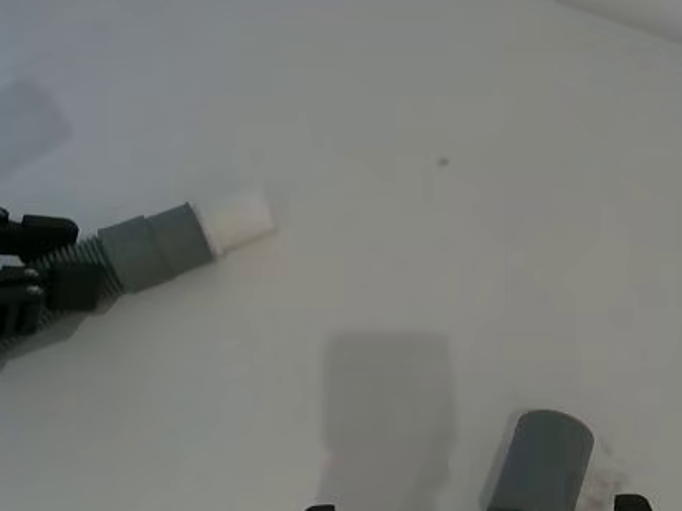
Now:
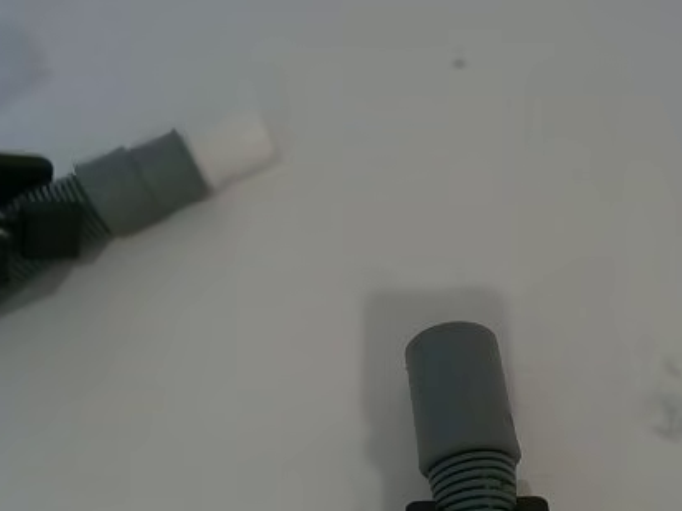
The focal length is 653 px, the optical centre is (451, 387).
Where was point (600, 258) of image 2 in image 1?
[550, 341]
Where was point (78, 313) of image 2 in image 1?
[88, 358]
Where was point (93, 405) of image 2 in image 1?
[97, 443]
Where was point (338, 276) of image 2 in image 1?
[324, 342]
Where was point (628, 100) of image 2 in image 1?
[582, 205]
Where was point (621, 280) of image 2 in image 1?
[567, 361]
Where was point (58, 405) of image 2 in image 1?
[65, 441]
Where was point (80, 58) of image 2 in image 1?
[103, 127]
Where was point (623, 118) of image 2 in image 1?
[577, 220]
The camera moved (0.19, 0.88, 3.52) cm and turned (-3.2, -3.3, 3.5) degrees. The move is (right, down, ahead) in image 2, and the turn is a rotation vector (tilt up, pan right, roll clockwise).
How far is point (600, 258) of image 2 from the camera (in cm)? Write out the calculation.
Match in image 1: (550, 341)
Lens distortion: small
Corrected for the turn = (550, 341) rotated by (3.2, 3.3, -3.5) degrees = (585, 296)
Shift in y = 296 - 258 = 38 px
Pixels from centre = 296 - 387 = -91 px
Depth = (focal length * move down - pixels from centre * move ahead) / shift = (653 * 0.88 - (-91) * 3.52) / 38 = (574.64 - (-320.32)) / 38 = 894.96 / 38 = 23.6 cm
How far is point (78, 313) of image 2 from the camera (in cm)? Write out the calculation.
Match in image 1: (88, 358)
Lens distortion: small
Corrected for the turn = (88, 358) rotated by (3.2, 3.3, -3.5) degrees = (133, 343)
Shift in x = 133 - 78 = 55 px
Pixels from centre = 133 - 451 = -318 px
Depth = (focal length * move right - pixels from centre * move ahead) / shift = (653 * 0.19 - (-318) * 3.52) / 55 = (124.07 - (-1119.36)) / 55 = 1243.43 / 55 = 22.6 cm
